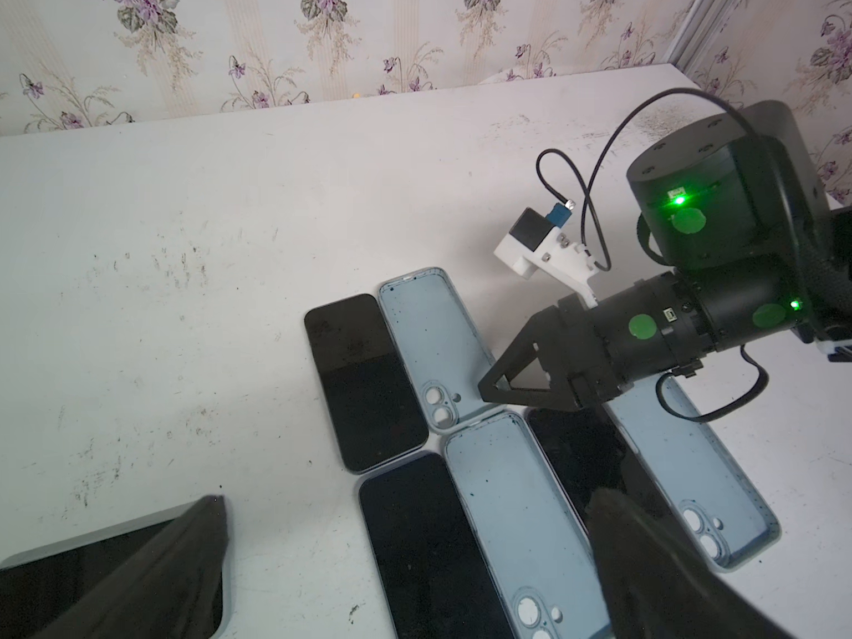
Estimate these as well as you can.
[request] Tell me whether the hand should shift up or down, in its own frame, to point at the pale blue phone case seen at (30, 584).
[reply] Down
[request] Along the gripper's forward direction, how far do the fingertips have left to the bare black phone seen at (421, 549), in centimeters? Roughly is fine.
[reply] Approx. 10 cm
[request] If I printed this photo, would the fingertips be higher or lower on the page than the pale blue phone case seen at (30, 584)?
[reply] Higher
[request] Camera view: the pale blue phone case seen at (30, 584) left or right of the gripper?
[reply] Left
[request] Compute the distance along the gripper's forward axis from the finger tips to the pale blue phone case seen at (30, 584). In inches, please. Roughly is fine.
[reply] Approx. 3 in
